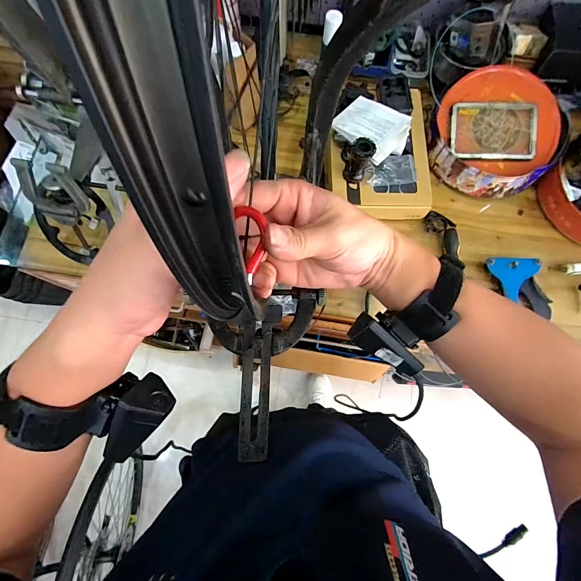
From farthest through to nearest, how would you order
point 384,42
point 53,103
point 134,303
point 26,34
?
point 384,42
point 53,103
point 26,34
point 134,303

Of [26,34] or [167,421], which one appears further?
[167,421]

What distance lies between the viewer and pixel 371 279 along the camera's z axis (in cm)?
25.8

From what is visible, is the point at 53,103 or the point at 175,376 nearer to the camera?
the point at 53,103

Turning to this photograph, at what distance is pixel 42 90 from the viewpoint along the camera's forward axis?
2.322 ft

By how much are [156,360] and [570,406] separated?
5.049 feet

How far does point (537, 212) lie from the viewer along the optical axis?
753 mm

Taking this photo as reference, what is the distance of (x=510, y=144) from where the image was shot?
0.727 metres

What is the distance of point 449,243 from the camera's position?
0.713 metres

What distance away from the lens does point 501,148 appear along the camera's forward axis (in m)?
0.723

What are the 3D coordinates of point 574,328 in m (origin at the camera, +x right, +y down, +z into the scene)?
(0.645, 0.088, 0.706)

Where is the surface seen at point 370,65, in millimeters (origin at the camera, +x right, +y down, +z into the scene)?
(201, -566, 810)

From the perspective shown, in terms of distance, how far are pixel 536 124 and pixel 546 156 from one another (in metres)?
0.075

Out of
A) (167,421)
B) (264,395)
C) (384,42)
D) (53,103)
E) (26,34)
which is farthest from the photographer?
(167,421)

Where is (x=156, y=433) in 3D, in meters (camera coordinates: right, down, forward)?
(-0.594, 0.636, 1.379)

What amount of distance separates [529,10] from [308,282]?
97.2cm

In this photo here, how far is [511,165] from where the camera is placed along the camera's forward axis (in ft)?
2.387

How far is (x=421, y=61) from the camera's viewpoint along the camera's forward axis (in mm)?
841

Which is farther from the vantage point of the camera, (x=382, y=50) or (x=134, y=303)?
(x=382, y=50)

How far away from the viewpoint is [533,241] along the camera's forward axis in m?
0.748

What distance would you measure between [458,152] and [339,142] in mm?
270

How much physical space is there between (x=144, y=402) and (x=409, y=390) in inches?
55.25
